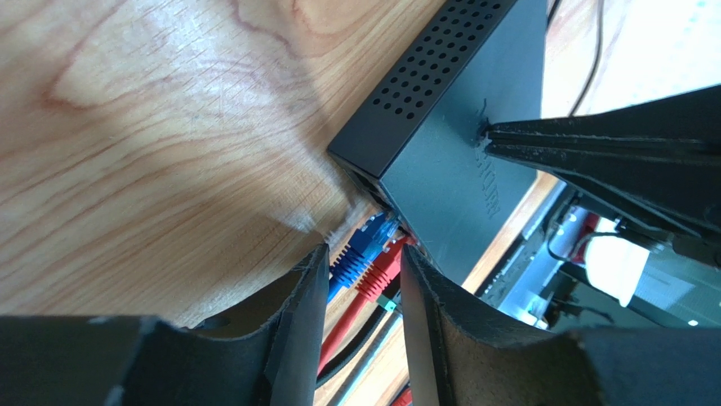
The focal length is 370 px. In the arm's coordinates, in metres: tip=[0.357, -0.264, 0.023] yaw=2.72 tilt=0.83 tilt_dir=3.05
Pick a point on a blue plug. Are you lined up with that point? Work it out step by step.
Blue plug: pixel (372, 235)
Spot straight below the gripper: (363, 253)
Error right in the image: about 0.003 m
Error up in the image: about 0.008 m
Image right, in the arm's axes = (cos(yaw), sin(yaw)) = (cos(2.72), sin(2.72)) = (-0.912, 0.409)
Image up, in the arm's axes = (-sin(yaw), cos(yaw)) = (-0.409, -0.912)
Move = error right * image right + error up * image up = 0.003 * (-0.912, 0.409) + 0.008 * (-0.409, -0.912) = (-0.006, -0.006) m
Goal = tip + move = (0.357, -0.264) + (-0.006, -0.006) = (0.351, -0.270) m
Length of the move = sqrt((-0.006)^2 + (-0.006)^2) = 0.008 m
Lined up (within 0.02 m)? 0.008 < 0.02, so yes
